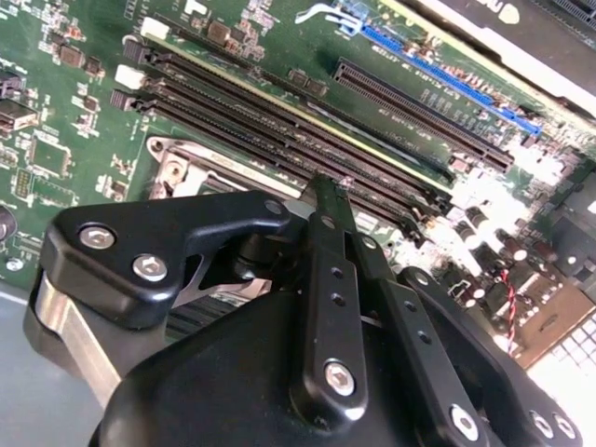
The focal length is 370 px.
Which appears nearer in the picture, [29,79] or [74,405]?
[29,79]

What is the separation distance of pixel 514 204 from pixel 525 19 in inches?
4.71

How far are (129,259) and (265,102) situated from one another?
0.350ft

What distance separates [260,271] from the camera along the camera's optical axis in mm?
110

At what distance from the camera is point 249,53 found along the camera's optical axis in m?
0.153

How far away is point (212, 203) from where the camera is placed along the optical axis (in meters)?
0.100

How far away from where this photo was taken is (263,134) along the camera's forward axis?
16.5 centimetres

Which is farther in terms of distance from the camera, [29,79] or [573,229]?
[573,229]

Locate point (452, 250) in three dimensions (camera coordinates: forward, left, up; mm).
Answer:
(196, -83, -15)

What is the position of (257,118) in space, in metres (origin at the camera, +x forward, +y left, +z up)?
(0.166, 0.018, 0.046)

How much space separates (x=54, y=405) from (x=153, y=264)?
0.158m

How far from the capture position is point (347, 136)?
0.136m

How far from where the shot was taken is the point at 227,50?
152 millimetres

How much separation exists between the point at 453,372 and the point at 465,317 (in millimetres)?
35

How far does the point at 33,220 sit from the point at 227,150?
11.3 cm

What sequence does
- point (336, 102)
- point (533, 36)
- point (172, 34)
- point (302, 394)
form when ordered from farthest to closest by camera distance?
point (336, 102), point (172, 34), point (533, 36), point (302, 394)

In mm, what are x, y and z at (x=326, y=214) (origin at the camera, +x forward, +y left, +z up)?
(122, -10, 2)

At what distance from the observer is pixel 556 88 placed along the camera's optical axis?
9.1 centimetres

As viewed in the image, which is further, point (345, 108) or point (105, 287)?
point (345, 108)

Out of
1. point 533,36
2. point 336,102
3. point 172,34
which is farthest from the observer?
point 336,102

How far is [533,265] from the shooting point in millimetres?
191

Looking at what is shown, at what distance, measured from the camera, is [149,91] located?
0.504 feet

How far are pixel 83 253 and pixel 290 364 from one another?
1.71 inches
